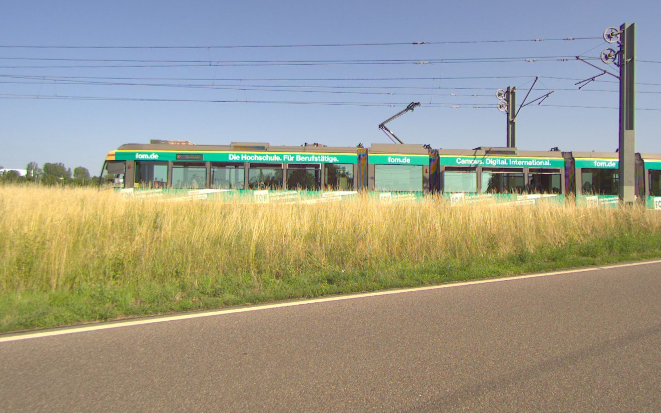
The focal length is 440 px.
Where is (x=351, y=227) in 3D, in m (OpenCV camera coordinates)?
(0.46, 0.44, 9.70)

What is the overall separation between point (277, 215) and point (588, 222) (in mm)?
8826

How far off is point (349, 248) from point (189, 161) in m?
14.0

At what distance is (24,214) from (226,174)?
12.6 metres

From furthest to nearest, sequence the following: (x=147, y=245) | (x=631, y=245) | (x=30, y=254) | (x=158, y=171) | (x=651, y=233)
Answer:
(x=158, y=171)
(x=651, y=233)
(x=631, y=245)
(x=147, y=245)
(x=30, y=254)

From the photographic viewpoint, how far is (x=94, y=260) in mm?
6719

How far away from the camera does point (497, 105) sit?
2509 cm

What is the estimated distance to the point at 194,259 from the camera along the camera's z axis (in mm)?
7416

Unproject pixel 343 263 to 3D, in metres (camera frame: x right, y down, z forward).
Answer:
(0.25, 1.03, 8.36)

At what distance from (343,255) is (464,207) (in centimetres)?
463

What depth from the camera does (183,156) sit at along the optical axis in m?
20.2

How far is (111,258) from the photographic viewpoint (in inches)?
256

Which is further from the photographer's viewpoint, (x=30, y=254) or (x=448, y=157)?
(x=448, y=157)

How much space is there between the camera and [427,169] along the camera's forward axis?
23.2 metres

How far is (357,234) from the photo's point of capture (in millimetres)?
9446

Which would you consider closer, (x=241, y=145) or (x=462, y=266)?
(x=462, y=266)

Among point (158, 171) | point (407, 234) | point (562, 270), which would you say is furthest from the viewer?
point (158, 171)

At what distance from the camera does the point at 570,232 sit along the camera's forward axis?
11.7m

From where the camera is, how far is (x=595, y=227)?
41.3 feet

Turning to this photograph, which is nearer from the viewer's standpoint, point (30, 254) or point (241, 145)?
point (30, 254)

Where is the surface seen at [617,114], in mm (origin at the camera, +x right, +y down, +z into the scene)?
(10573, -3280, 16243)

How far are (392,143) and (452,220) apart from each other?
9.90 m

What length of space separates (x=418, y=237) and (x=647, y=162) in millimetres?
18071
